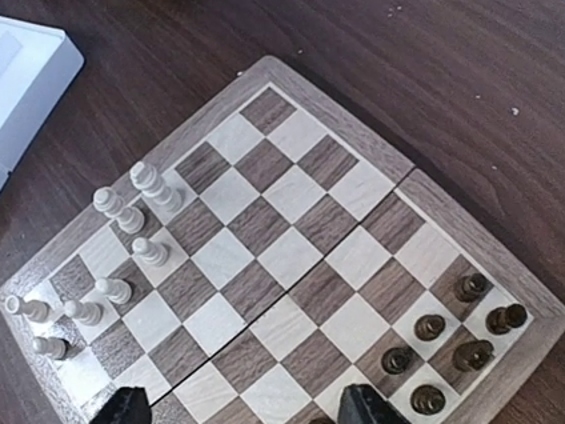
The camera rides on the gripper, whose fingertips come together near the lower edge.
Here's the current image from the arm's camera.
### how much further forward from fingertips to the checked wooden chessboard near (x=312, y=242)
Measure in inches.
The approach depth from the fingertips to the checked wooden chessboard near (x=312, y=242) is about 6.6 inches.

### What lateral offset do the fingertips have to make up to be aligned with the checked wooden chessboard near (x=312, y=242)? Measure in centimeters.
I need to move sideways to line up with the checked wooden chessboard near (x=312, y=242), and the move is 4.4 centimeters right.

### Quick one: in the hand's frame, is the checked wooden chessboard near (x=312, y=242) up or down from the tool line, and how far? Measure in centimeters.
The up/down move of the end effector in its own frame that lines it up with the checked wooden chessboard near (x=312, y=242) is 6.3 centimeters down.

